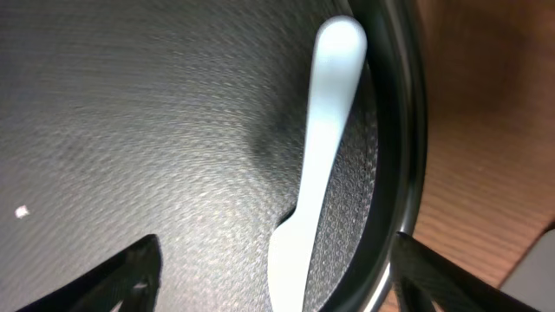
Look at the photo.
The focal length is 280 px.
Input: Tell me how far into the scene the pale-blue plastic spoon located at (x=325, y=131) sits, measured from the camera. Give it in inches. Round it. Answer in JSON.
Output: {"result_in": 6}
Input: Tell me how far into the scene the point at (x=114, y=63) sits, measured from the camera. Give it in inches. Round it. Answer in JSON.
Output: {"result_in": 6}
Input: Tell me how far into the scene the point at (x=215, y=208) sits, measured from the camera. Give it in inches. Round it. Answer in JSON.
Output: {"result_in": 6}
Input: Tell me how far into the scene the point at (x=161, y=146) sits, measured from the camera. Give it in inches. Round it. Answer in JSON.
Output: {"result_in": 6}
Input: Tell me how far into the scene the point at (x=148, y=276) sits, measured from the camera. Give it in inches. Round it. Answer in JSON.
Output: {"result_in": 3}
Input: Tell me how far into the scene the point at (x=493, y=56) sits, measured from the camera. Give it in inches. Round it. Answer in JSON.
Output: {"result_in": 5}
